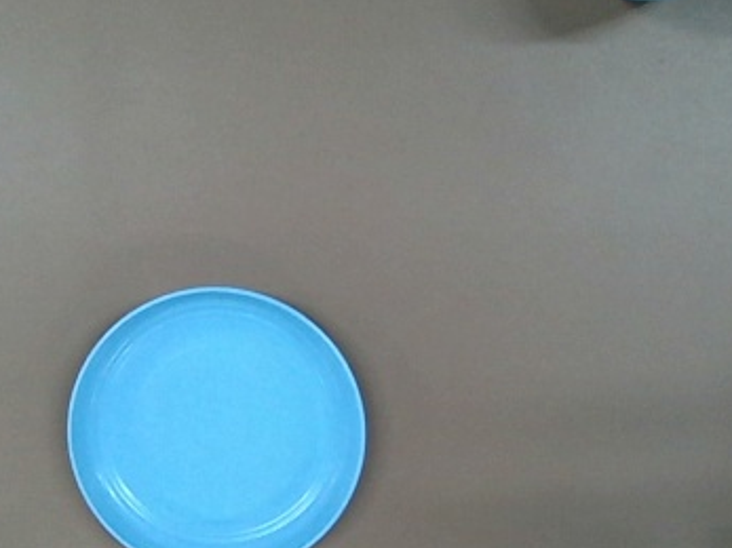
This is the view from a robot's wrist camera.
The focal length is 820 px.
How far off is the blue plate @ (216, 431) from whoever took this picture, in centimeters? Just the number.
54.9
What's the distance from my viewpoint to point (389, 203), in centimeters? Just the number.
55.9
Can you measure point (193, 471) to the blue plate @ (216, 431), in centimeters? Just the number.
3.3
